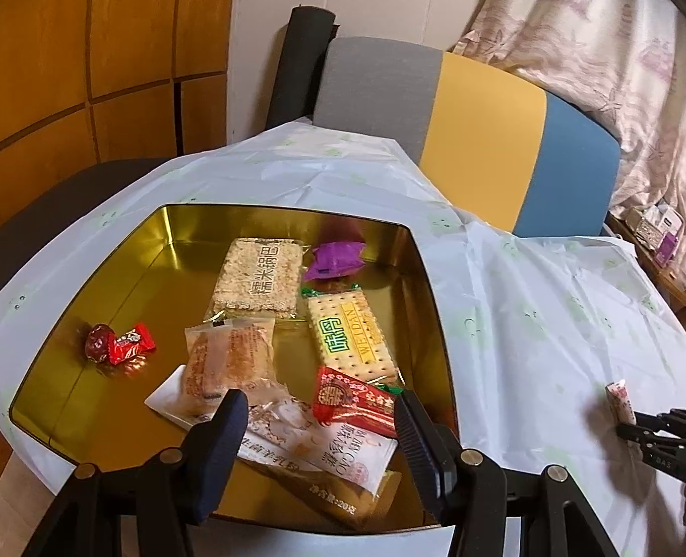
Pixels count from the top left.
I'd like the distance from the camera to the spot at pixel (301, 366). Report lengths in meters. 0.220 meters
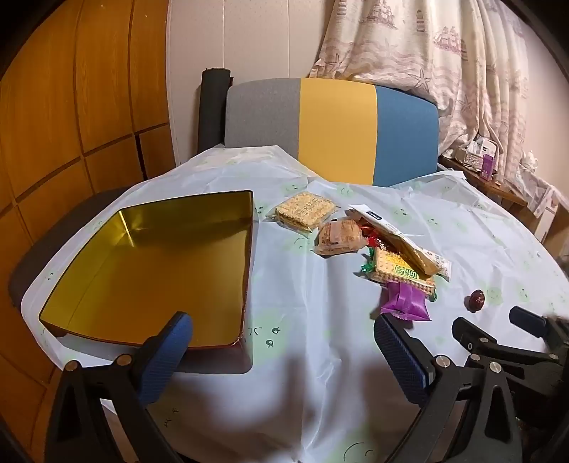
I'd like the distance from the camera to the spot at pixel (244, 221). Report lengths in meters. 0.366 meters
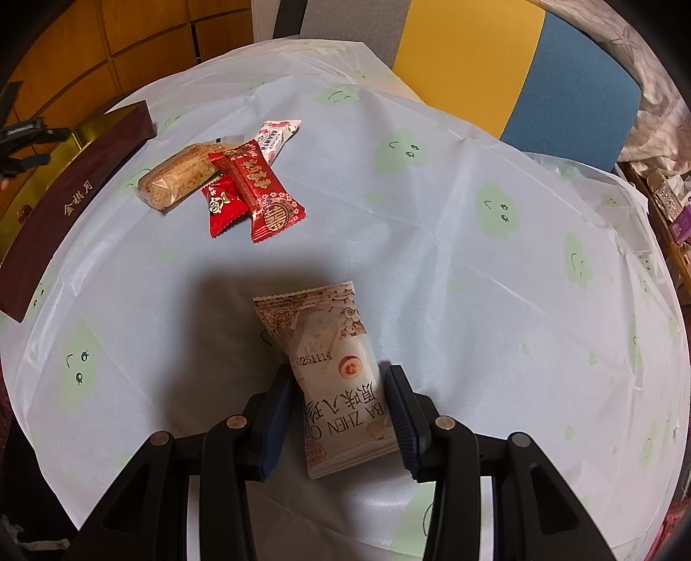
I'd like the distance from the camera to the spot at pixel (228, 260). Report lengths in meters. 0.141 meters
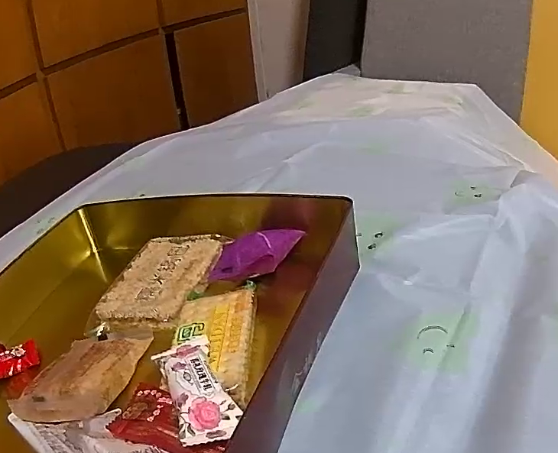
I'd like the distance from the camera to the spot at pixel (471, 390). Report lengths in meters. 0.229 meters
